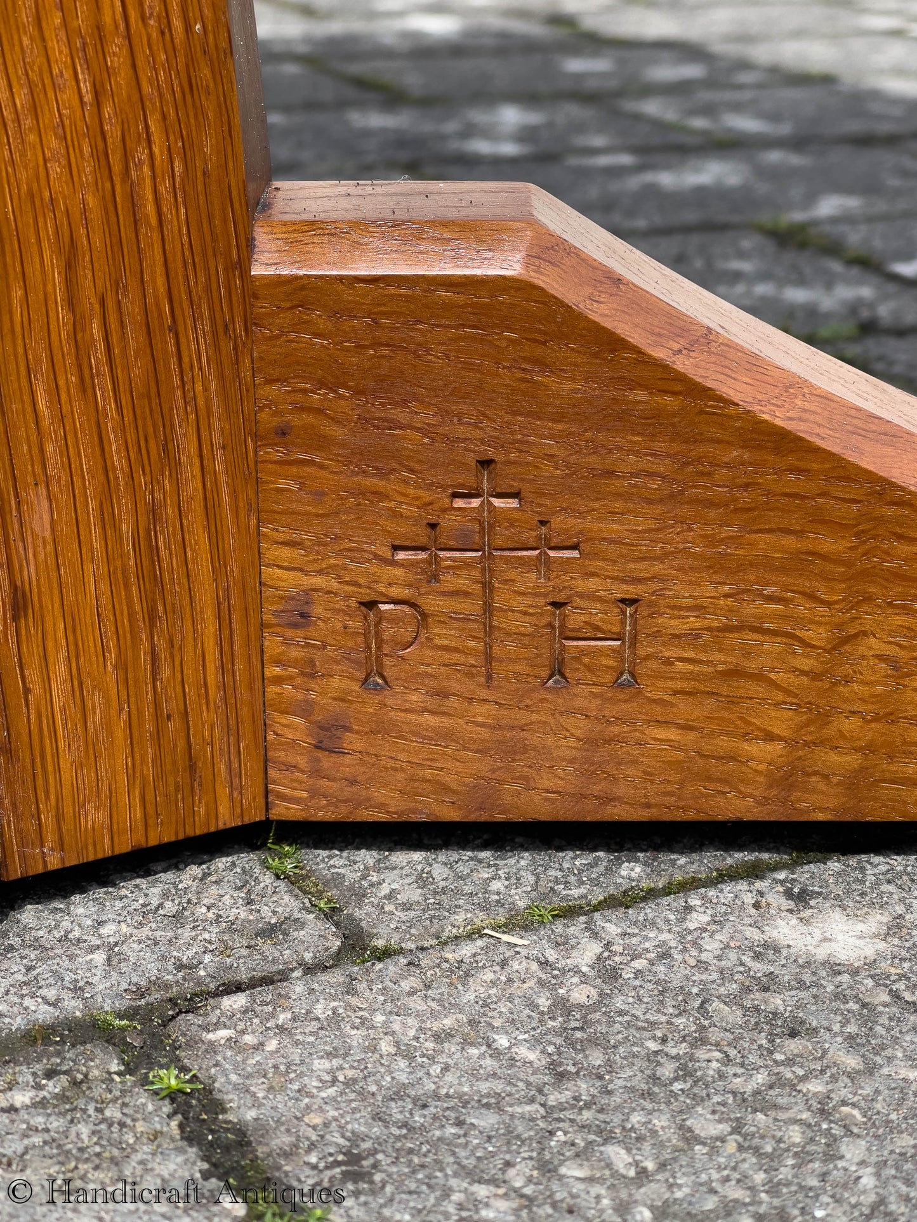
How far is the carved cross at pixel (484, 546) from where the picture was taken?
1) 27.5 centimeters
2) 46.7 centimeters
2
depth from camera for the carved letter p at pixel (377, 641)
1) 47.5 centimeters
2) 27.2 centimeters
1
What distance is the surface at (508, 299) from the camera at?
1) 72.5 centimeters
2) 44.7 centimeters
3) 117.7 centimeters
2
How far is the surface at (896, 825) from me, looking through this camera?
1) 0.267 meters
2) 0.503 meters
2
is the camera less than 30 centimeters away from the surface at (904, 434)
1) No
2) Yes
1
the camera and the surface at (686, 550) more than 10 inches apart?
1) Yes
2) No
1
